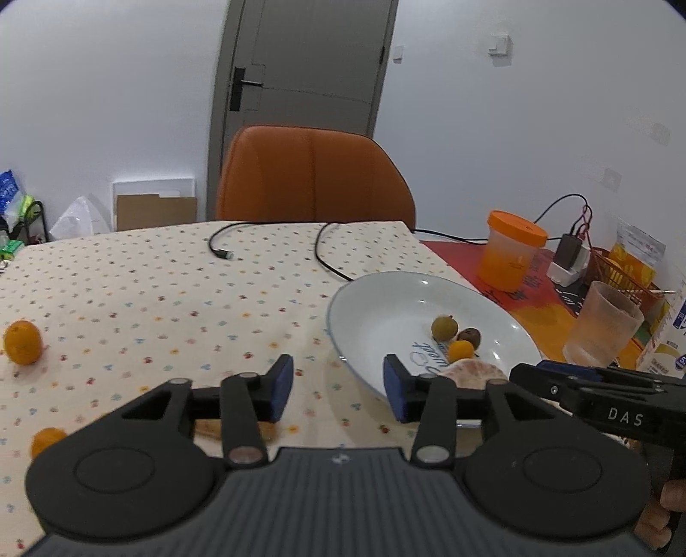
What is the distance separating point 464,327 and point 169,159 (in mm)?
1579

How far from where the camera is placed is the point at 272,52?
1.236 metres

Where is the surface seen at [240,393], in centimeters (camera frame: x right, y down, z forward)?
(-2.9, 3.1, 8.6)

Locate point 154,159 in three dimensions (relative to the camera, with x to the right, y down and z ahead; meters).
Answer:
(-0.936, -0.638, 1.311)

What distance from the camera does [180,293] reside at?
1.017 ft

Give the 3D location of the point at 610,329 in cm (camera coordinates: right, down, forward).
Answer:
(30.0, 4.8, 25.7)

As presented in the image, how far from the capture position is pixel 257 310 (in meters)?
0.309

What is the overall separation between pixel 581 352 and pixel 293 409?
331 millimetres

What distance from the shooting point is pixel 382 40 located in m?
1.367

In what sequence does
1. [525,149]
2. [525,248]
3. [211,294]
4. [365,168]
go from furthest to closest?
[525,149]
[365,168]
[525,248]
[211,294]

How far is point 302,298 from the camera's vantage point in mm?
340

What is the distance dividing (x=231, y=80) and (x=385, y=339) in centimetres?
152.6

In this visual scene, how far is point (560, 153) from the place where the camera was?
699 millimetres

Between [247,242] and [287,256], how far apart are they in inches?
2.61

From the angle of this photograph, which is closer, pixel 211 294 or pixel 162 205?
pixel 211 294

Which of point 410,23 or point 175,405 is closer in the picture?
point 175,405

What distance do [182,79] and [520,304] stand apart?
1.629 meters

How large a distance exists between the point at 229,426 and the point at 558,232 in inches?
38.22

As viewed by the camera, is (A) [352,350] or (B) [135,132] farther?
(B) [135,132]

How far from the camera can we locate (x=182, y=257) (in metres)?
0.375

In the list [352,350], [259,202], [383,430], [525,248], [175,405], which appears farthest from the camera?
[259,202]

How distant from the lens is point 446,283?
0.350 metres

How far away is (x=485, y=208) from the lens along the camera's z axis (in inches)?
40.28
